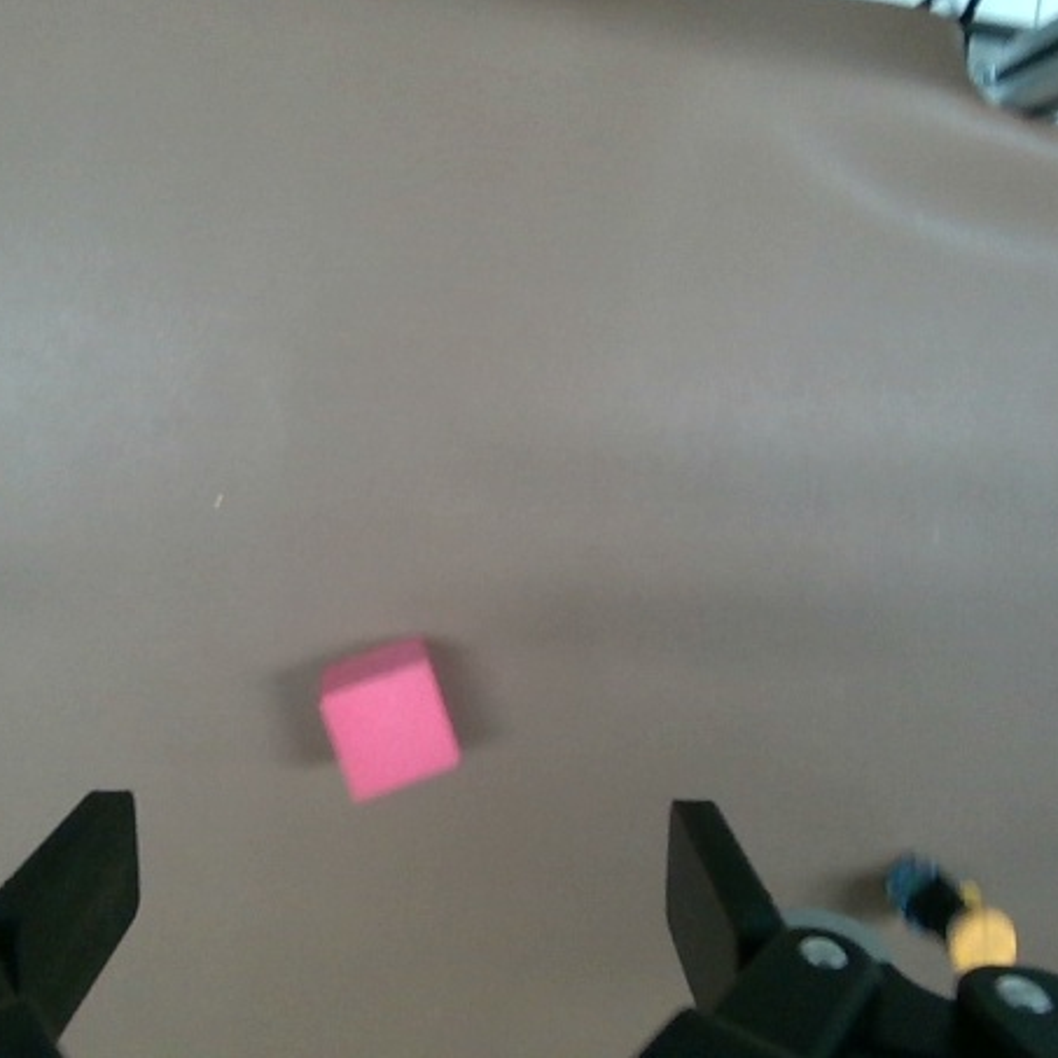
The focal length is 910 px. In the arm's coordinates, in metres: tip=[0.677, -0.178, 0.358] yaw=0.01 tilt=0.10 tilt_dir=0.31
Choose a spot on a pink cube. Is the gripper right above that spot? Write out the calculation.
Pink cube: at (384, 708)
Spot straight below the gripper: (382, 579)
Error right in the picture ~ -0.001 m
Error up in the picture ~ -0.060 m
Picture right, in the arm's axes = (cos(yaw), sin(yaw)) = (cos(0.01), sin(0.01)) = (1.000, 0.010)
Picture up, in the arm's axes = (-sin(yaw), cos(yaw)) = (-0.010, 1.000)
Move = error right * picture right + error up * picture up = -0.001 * (1.000, 0.010) + (-0.060) * (-0.010, 1.000) = (0.000, -0.060) m
New position = tip + move = (0.677, -0.178) + (0.000, -0.060) = (0.677, -0.238) m
Length of the move = sqrt(0.000**2 + (-0.060)**2) = 0.060 m
Lined up (within 0.02 m)? 0.060 >= 0.02, so no
